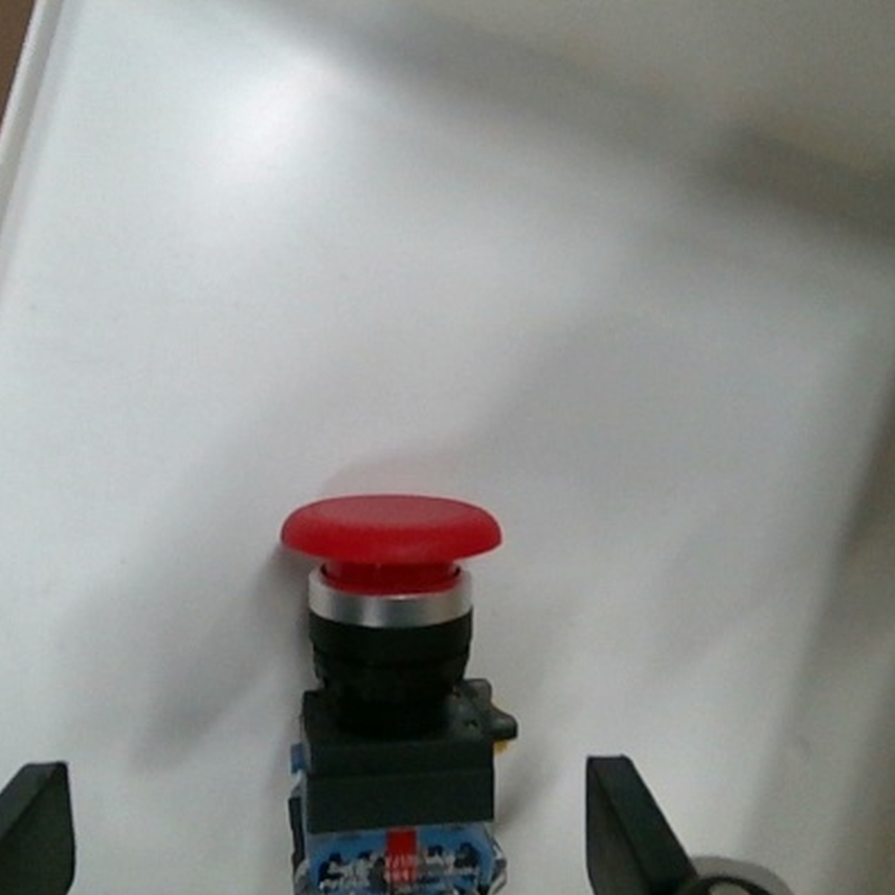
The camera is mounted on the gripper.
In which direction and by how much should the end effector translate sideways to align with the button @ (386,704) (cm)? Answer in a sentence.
The side offset from the fingertips to the button @ (386,704) works out to 1.1 centimetres to the right.

